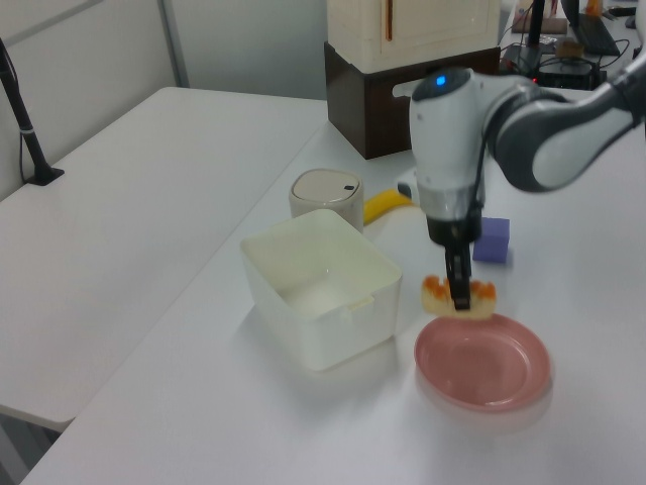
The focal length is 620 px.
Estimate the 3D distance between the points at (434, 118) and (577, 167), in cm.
16.7
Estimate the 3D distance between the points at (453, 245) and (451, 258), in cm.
2.3
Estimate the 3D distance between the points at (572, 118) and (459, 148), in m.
0.130
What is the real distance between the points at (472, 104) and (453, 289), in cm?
26.2
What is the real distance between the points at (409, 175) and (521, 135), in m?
0.203
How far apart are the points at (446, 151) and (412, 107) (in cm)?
6.6
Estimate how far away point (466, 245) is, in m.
0.835
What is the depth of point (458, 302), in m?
0.900
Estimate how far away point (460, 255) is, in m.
0.842
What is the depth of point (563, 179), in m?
0.681
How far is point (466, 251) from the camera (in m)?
0.866
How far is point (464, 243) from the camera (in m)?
0.831
